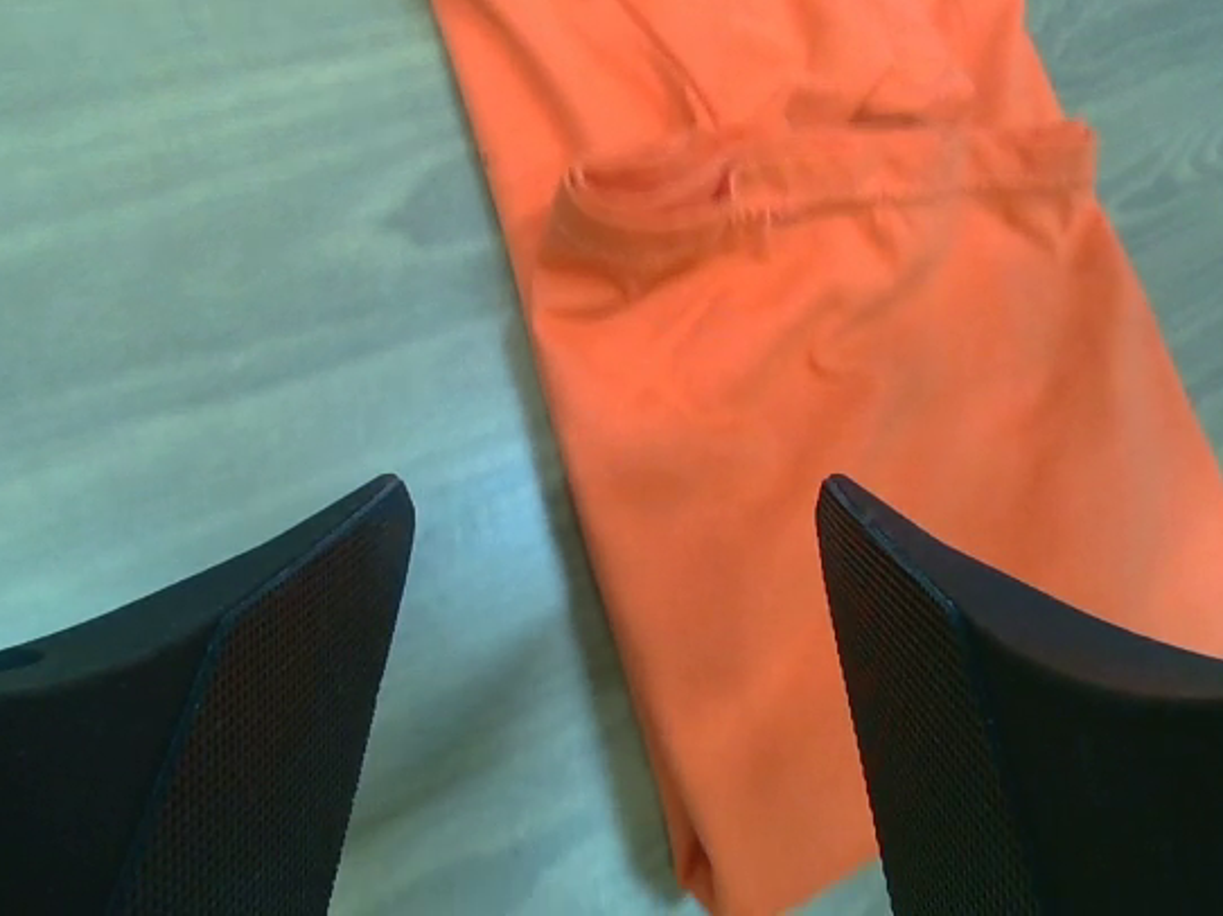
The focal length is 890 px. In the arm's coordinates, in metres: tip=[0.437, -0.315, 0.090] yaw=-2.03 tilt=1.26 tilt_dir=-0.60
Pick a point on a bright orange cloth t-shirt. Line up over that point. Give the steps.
Bright orange cloth t-shirt: pixel (813, 244)
Spot straight below the gripper: (507, 560)
Offset right in the image ≈ 0.076 m
Offset up in the image ≈ 0.086 m
Image right, in the arm's axes = (cos(yaw), sin(yaw)) = (cos(-2.03), sin(-2.03)) = (-0.443, -0.896)
Image up, in the arm's axes = (-sin(yaw), cos(yaw)) = (0.896, -0.443)
Move = offset right × image right + offset up × image up = 0.076 × (-0.443, -0.896) + 0.086 × (0.896, -0.443) = (0.043, -0.106) m
Target = tip + move = (0.437, -0.315) + (0.043, -0.106) = (0.480, -0.421) m
Distance to move = √(0.043² + (-0.106)²) = 0.114 m
Lined up to begin with (within 0.02 m)? 0.114 ≥ 0.02, so no
